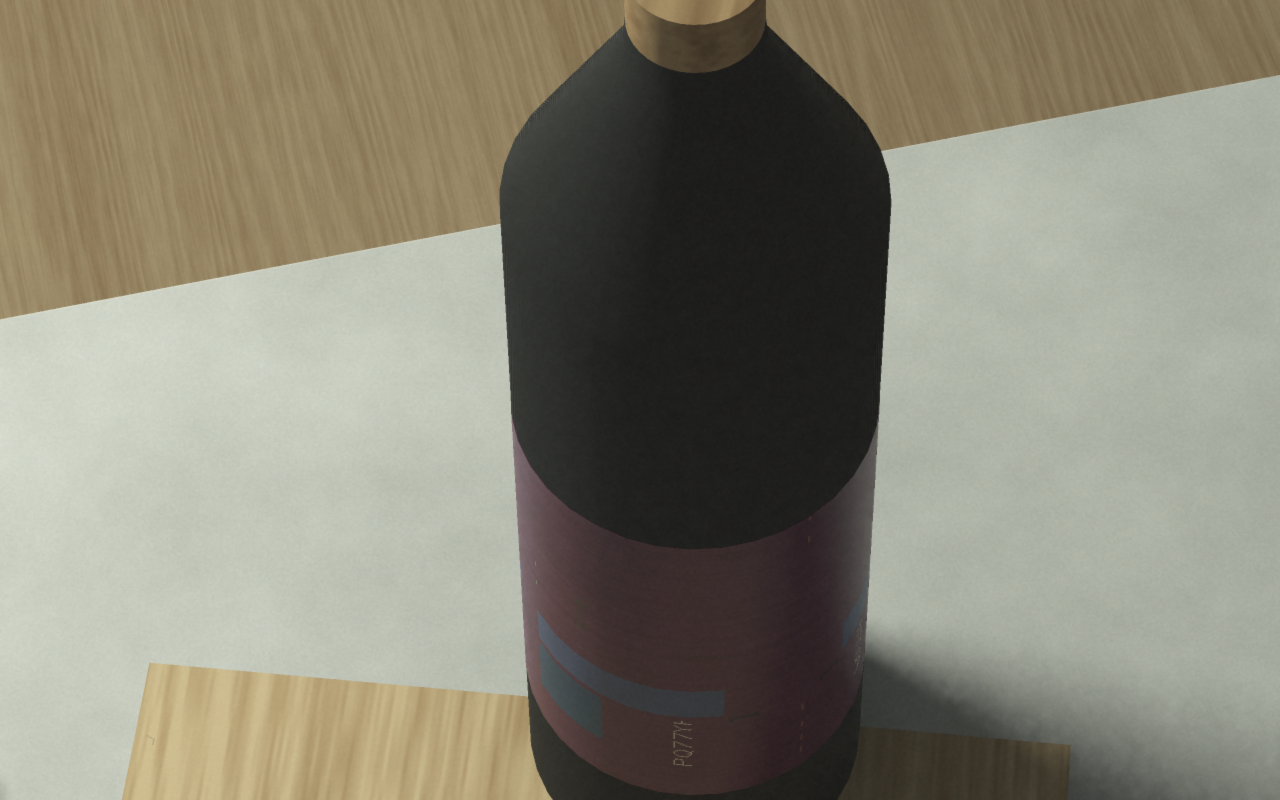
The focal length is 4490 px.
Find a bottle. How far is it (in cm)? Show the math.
Position in the image: (695, 411)
Edge pixels: (511, 400), (879, 400)
Apparent size = 879 - 511 = 368 px
True size ≈ 8.6 cm
Distance = focal length × true size / apparent size = 4490 × 8.6 / 368 = 104.9 cm
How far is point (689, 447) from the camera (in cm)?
101.1
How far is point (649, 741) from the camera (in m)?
1.12
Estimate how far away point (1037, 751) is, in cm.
119.2
